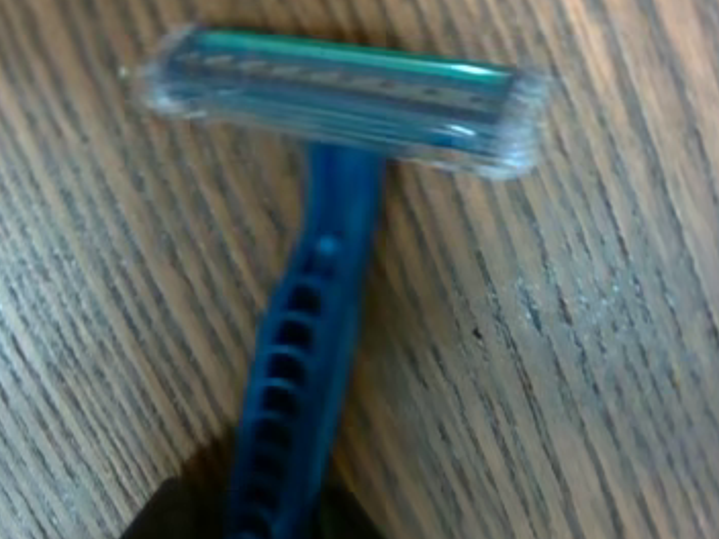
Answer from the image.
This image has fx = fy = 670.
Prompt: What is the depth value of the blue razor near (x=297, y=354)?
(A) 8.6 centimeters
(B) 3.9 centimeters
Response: (A)

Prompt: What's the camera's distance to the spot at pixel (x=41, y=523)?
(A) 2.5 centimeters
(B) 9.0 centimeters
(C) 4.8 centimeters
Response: (B)

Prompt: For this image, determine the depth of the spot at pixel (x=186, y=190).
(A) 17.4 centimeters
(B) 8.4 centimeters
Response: (B)

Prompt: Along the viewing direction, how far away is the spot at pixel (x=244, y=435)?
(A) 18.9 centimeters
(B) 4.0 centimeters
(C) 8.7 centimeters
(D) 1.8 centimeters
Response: (C)

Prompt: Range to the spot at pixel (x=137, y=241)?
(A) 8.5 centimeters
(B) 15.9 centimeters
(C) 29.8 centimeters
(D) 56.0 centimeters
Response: (A)

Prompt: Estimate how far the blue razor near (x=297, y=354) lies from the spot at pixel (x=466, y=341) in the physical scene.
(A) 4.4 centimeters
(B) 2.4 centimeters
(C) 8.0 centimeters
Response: (B)

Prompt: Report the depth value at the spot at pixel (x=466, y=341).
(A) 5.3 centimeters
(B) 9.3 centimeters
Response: (B)

